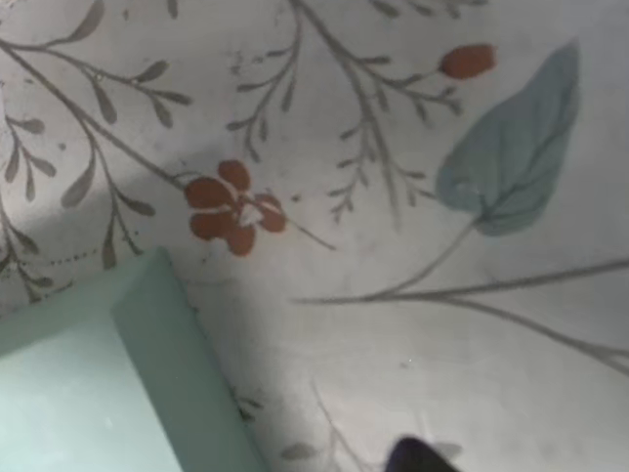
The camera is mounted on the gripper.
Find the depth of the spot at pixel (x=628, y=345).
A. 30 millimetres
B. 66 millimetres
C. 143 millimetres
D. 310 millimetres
C.
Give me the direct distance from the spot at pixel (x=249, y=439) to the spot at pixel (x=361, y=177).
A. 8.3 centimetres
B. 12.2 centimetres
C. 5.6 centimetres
C.
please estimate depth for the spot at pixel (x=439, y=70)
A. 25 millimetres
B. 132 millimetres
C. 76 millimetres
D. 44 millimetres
B.
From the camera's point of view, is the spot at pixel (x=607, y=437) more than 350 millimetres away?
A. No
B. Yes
A.
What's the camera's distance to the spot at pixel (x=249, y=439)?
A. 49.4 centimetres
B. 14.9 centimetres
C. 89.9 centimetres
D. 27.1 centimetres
B.
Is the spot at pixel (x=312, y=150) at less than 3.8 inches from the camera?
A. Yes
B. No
B.
